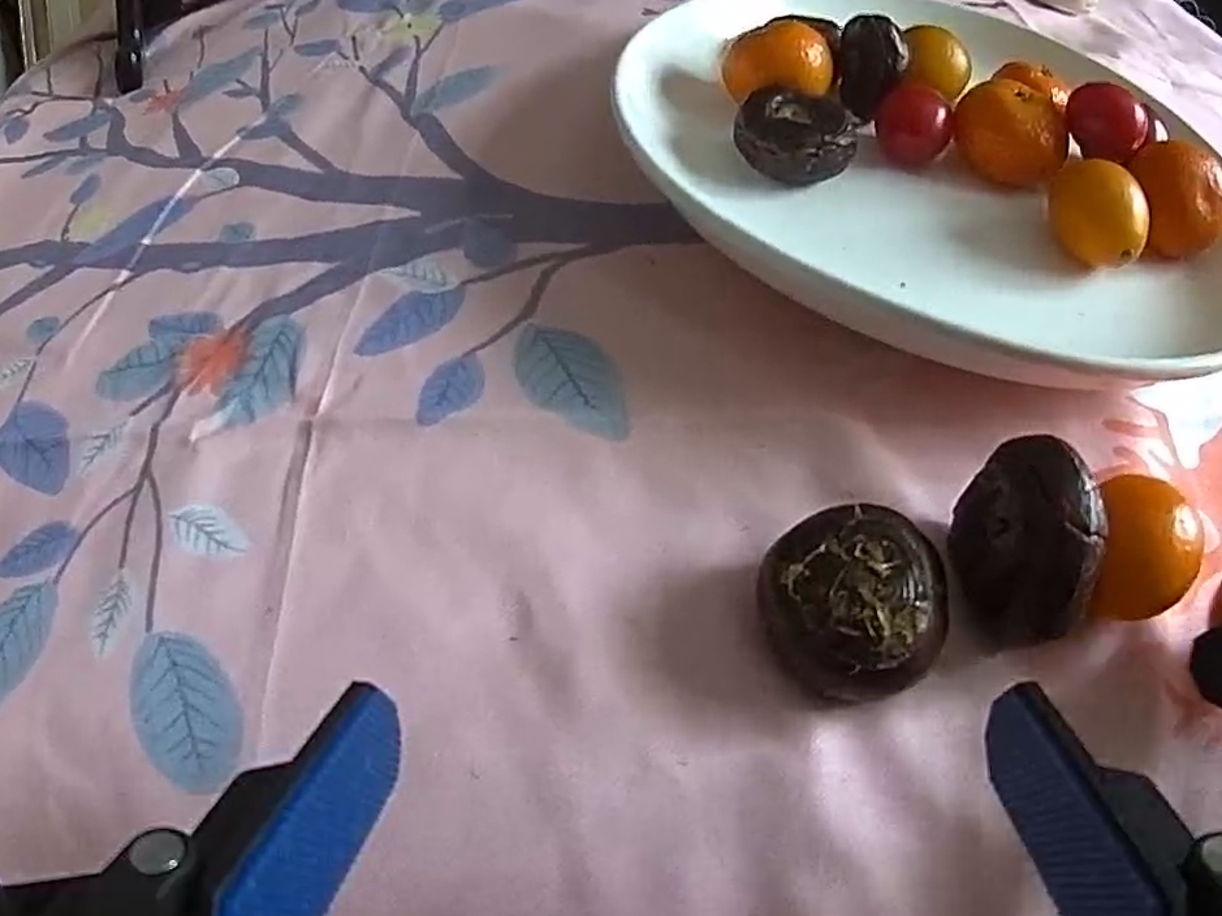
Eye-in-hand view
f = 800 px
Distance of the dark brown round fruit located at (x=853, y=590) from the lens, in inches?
The dark brown round fruit located at (x=853, y=590) sits about 6.1 inches away.
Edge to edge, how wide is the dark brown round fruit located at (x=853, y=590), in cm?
Probably around 3.9 centimetres.
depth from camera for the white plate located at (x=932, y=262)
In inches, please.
9.6 inches or so.
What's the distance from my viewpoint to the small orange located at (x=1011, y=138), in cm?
It's roughly 25.6 centimetres from the lens.
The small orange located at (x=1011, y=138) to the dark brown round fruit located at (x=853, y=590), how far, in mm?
About 195 millimetres, straight-line.
